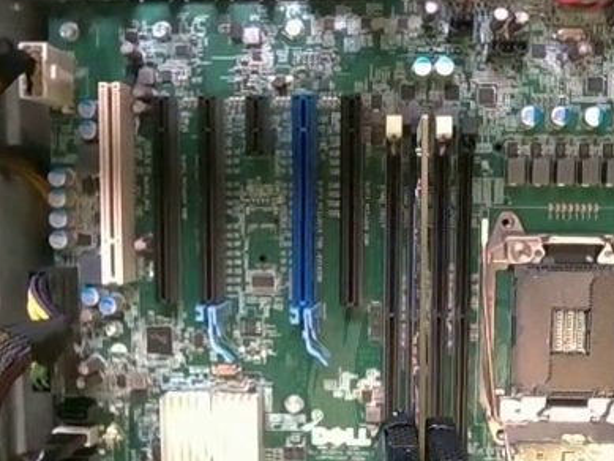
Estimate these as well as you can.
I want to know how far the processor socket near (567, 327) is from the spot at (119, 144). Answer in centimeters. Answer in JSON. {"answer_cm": 20.7}
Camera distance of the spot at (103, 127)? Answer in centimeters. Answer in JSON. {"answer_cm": 27.0}
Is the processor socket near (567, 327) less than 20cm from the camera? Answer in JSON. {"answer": false}
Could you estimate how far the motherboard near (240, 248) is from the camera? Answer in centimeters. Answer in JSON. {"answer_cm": 27.9}
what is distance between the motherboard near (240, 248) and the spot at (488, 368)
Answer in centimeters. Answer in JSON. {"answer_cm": 12.1}
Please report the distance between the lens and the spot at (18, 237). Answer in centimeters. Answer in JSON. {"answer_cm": 27.6}
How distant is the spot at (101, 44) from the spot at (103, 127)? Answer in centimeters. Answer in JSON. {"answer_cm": 4.1}
